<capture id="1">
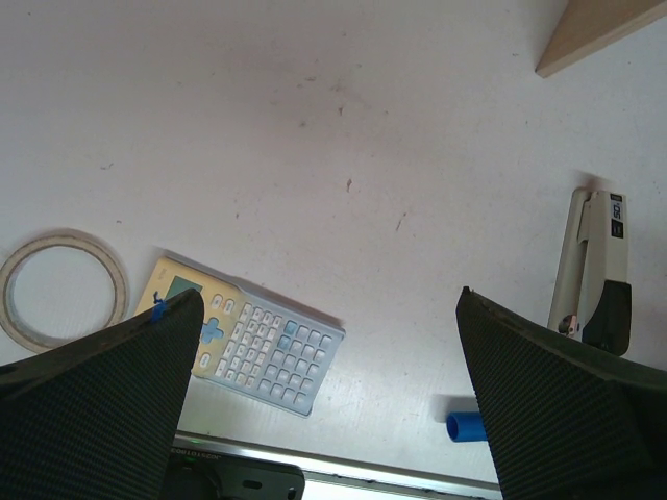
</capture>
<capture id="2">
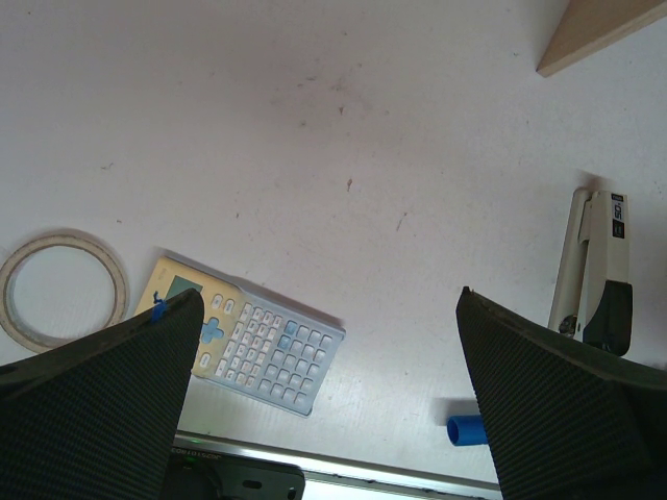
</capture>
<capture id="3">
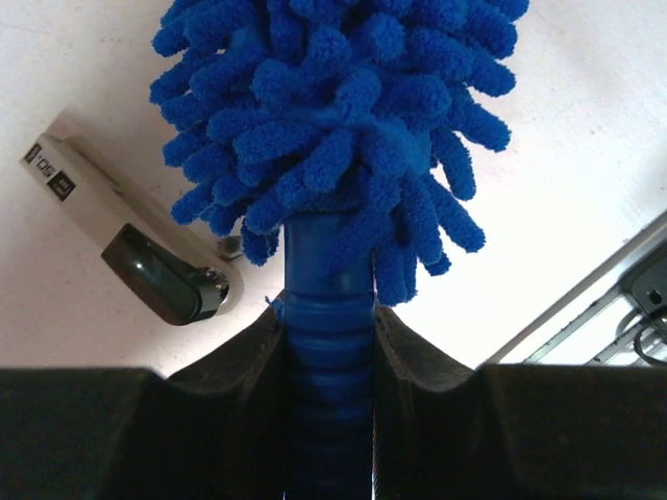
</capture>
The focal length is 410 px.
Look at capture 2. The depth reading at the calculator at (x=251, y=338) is 328 mm.
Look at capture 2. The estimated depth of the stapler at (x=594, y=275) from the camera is 354 mm.
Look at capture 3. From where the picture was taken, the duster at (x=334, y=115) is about 92 mm away.
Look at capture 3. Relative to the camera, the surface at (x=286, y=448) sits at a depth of 107 mm.
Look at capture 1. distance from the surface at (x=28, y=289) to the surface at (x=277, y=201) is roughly 202 mm
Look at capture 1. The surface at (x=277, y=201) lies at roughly 341 mm from the camera.
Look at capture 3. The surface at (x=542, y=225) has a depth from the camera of 262 mm.
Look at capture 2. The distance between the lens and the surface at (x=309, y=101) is 341 mm.
